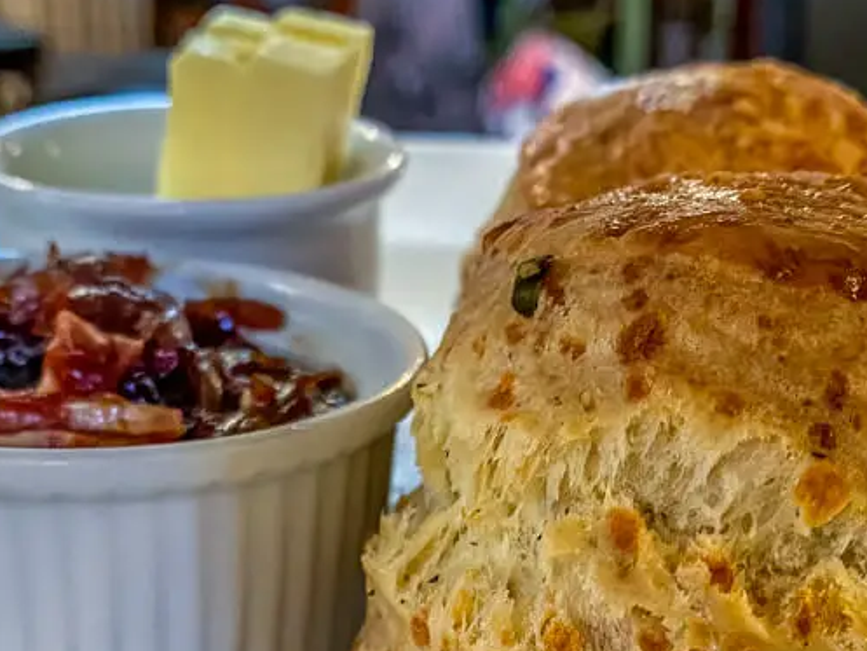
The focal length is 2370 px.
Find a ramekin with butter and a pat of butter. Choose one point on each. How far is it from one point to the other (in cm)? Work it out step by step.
Ramekin with butter: at (210, 156), depth: about 32.1 cm
Pat of butter: at (252, 116), depth: about 31.9 cm
Difference in the image plane: about 0.8 cm
Depth difference = 32.1 - 31.9 = 0.2 cm
Total distance = sqrt(difference in the image plane^2 + depth difference^2) = sqrt(0.8^2 + 0.2^2) = 0.8 cm
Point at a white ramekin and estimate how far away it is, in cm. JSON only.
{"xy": [82, 547], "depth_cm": 25.0}
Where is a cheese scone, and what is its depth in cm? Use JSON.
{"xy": [757, 557], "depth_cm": 21.6}
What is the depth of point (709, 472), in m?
0.22
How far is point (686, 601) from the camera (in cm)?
21.5
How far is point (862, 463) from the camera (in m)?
0.21
